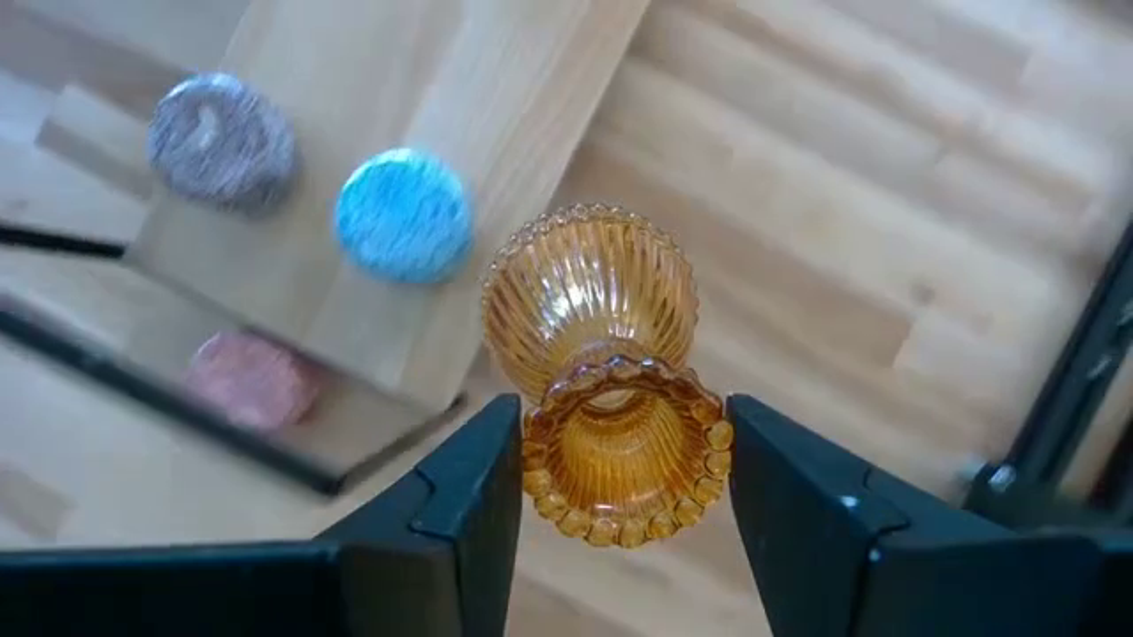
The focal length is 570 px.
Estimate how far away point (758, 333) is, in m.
0.352
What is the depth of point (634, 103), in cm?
35.5
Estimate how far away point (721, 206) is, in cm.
35.3
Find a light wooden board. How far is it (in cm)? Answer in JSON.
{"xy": [462, 78], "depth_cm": 30.8}
